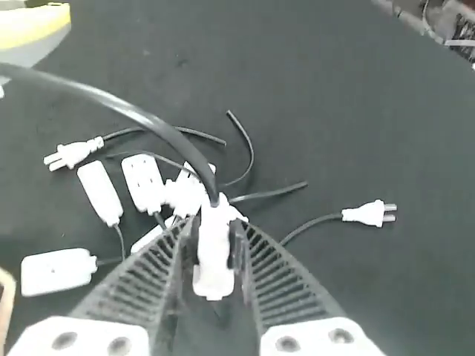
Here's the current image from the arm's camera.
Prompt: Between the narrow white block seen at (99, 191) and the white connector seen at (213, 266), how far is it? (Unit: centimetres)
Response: 21.1

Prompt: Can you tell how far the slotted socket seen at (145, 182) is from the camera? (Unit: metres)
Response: 0.311

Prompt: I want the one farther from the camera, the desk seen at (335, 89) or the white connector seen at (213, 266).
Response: desk

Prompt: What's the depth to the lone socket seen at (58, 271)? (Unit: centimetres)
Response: 27.8

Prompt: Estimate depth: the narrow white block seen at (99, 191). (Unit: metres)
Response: 0.305

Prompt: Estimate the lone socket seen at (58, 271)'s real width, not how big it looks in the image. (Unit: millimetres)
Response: 33

